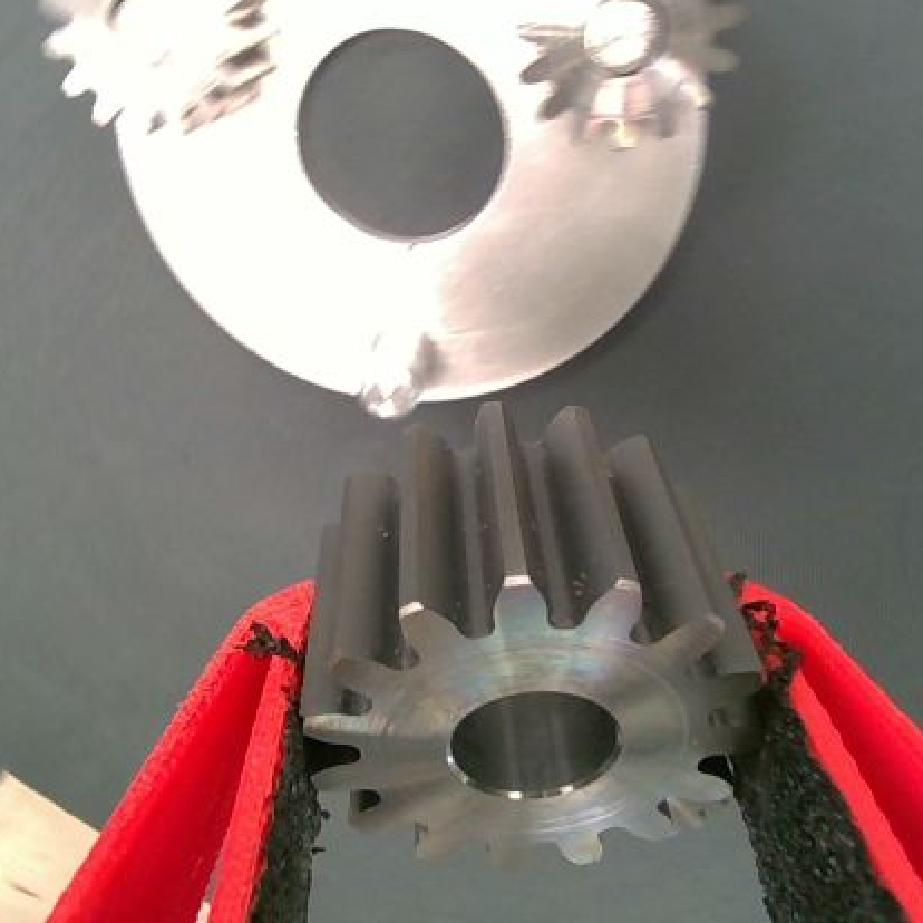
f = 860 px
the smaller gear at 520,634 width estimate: 1.5 in
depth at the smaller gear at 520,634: 2.8 in
